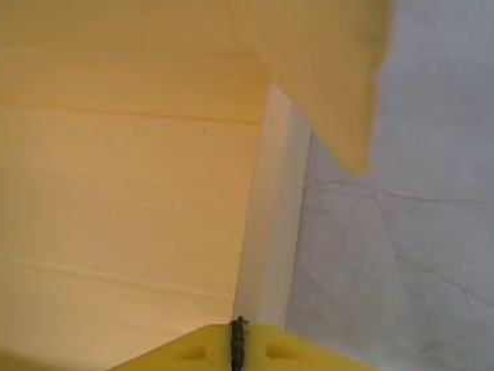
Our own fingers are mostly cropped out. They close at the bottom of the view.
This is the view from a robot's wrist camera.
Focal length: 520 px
Along the gripper's pointing direction, the box at 60,143 lies ahead of the fingertips by 75 mm.
To be in line with the box at 60,143, the fingertips should slide 53 mm to the left.
